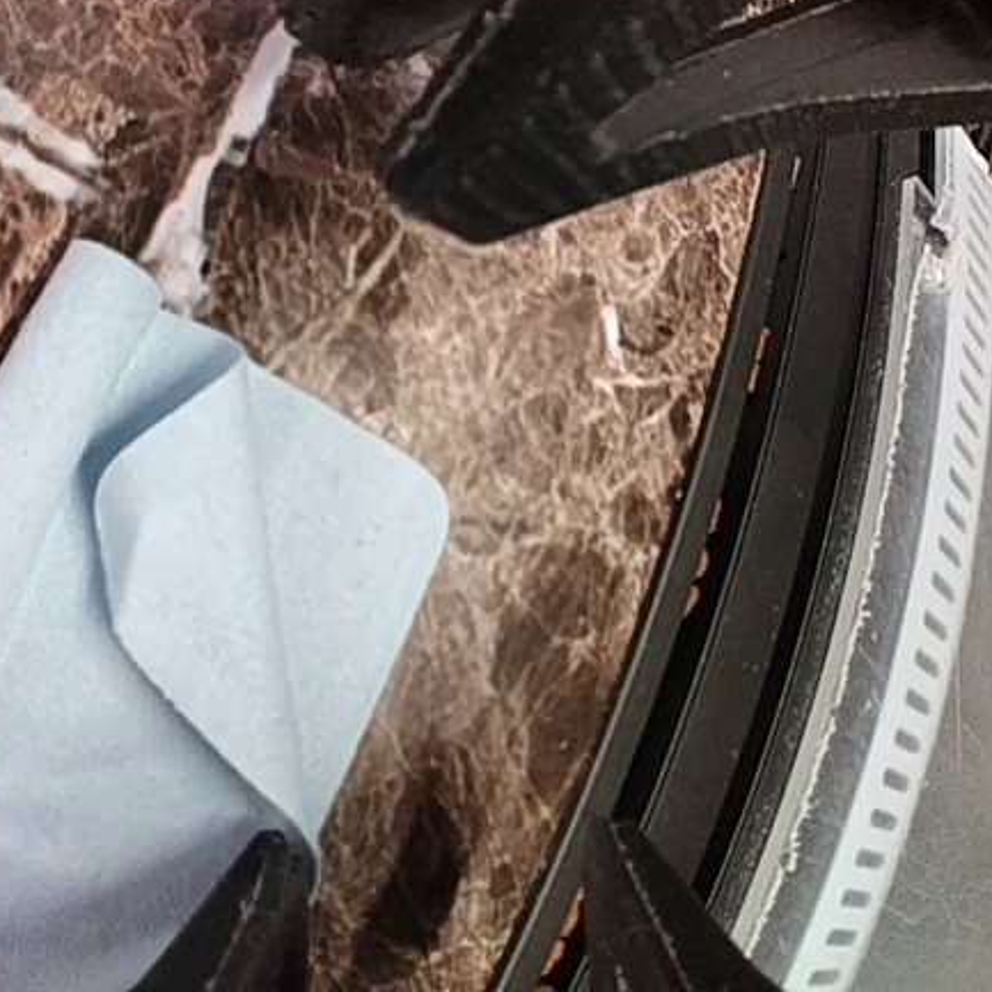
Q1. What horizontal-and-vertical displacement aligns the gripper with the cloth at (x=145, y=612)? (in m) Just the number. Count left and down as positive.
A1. +0.035, -0.035

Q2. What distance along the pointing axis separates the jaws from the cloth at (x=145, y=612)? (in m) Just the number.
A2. 0.007

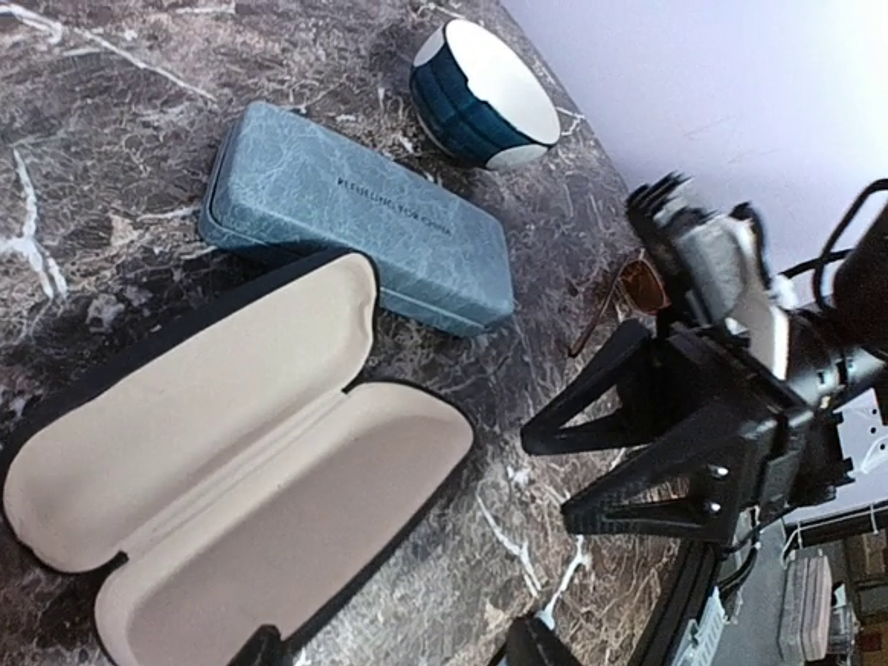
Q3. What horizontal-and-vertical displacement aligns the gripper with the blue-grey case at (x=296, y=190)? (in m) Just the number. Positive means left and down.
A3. +0.041, -0.071

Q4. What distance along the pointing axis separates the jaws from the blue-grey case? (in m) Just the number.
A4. 0.151

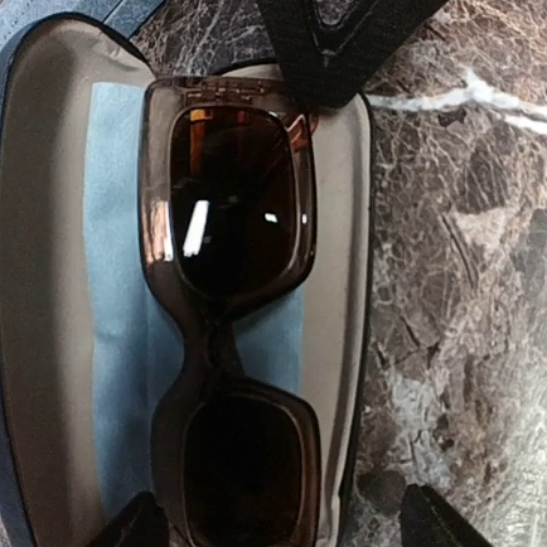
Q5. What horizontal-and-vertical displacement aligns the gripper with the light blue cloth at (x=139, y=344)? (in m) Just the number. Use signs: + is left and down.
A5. +0.037, -0.030

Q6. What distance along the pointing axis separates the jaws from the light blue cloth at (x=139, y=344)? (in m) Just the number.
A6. 0.027

